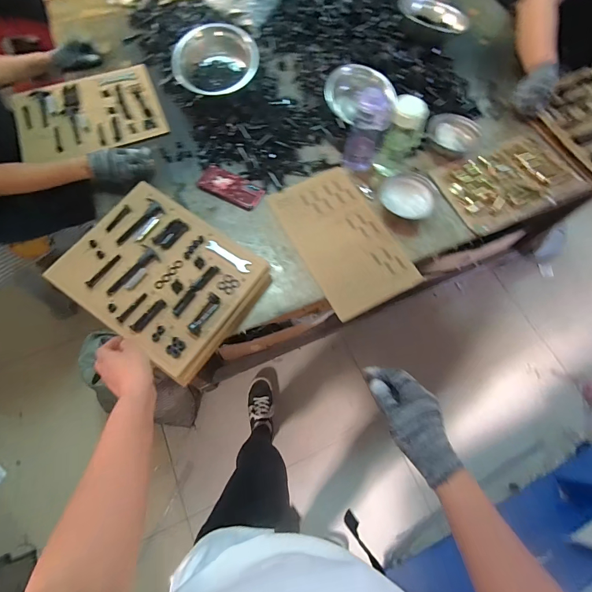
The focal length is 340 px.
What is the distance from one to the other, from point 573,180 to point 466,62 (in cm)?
61.5

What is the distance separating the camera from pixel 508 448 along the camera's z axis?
1453 mm

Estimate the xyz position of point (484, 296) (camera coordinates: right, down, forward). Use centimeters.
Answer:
(87.8, -0.3, 158.6)

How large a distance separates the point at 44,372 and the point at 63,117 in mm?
1057

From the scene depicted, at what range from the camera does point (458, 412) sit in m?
1.505

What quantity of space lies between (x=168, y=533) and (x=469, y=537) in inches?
47.88

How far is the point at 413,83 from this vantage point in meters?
1.007

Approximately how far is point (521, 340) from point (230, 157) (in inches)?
58.94

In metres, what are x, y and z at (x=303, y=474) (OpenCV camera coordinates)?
(0.026, 0.647, 1.269)

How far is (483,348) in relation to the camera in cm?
157.7

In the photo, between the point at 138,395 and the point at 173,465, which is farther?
the point at 173,465

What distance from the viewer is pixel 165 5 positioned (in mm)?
1173

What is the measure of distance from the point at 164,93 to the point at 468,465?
1.777 m

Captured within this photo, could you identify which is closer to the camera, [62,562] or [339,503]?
[62,562]

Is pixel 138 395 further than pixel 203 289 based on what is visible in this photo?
No

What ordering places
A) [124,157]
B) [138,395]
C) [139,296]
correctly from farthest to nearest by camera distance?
[124,157] → [139,296] → [138,395]

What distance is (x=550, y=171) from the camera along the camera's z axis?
985mm

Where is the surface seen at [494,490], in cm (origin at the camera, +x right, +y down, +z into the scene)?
(79.1, 77.2, 139.9)

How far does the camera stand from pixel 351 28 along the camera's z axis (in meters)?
1.138

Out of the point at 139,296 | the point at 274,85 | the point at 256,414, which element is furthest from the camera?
the point at 256,414

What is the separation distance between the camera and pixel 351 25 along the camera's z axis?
113.9cm

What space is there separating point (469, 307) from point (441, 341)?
0.215 metres

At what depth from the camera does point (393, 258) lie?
83.0cm
